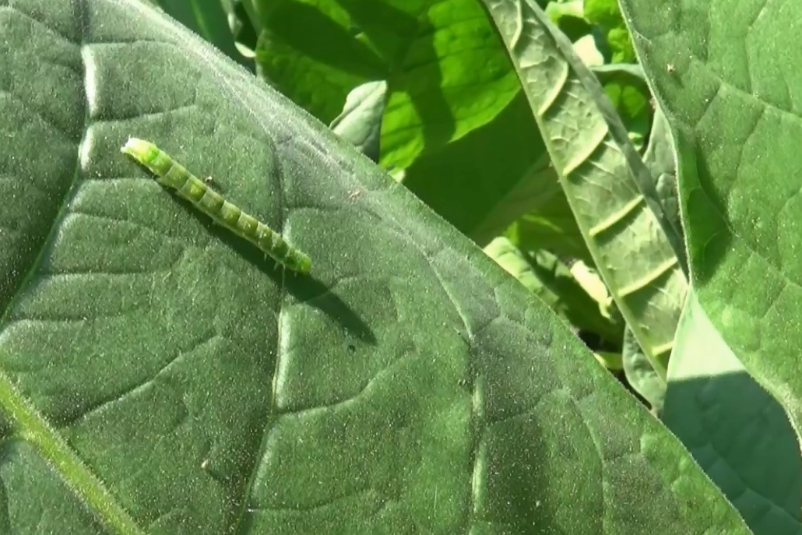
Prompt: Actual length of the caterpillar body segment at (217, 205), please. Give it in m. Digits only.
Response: 0.029

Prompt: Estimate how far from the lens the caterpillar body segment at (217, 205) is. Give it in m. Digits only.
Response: 0.202

